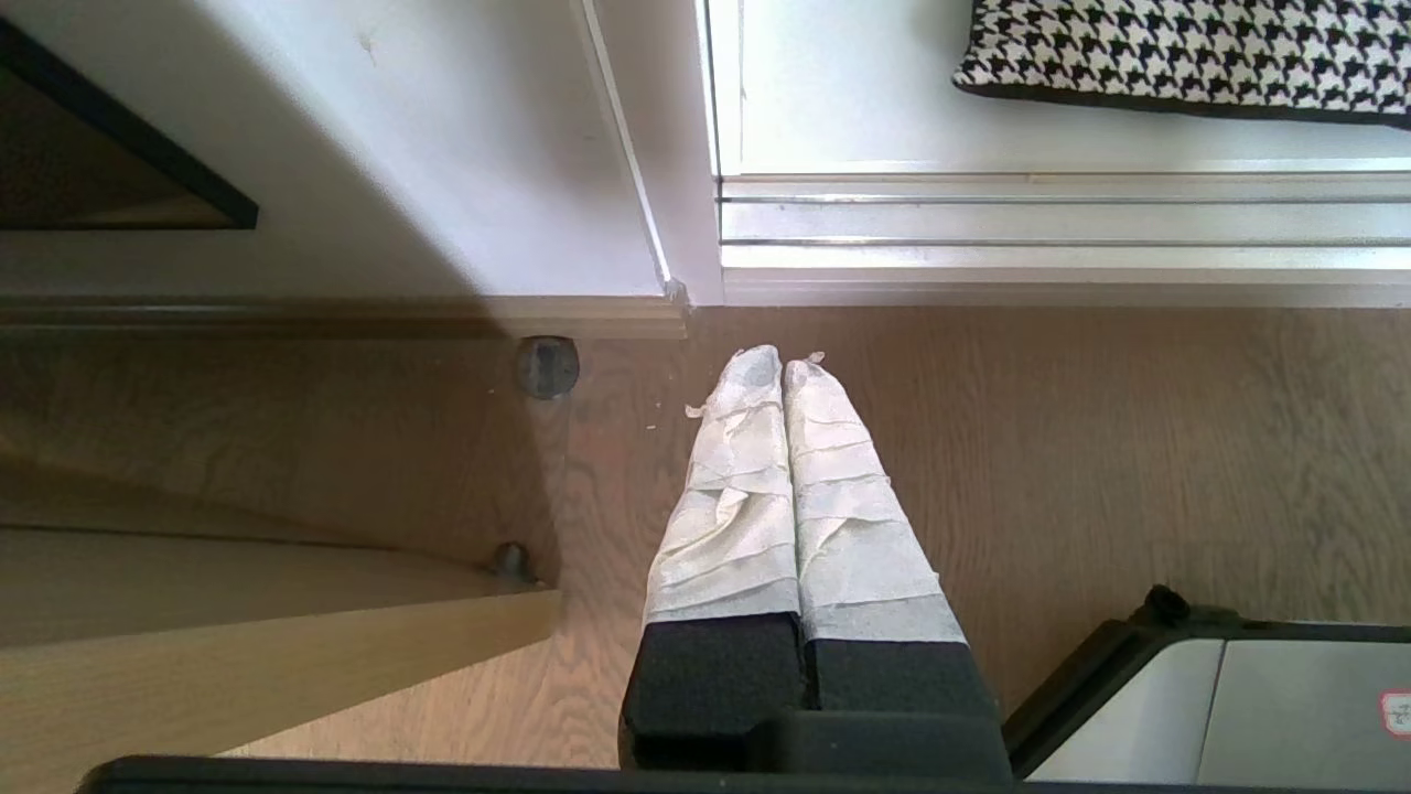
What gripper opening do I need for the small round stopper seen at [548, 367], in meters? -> ~0.059 m
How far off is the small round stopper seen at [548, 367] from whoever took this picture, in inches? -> ~26.9 in
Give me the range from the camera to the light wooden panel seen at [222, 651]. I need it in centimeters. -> ~22.3 cm
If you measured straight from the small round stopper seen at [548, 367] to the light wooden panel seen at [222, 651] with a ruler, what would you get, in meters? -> ~0.473 m
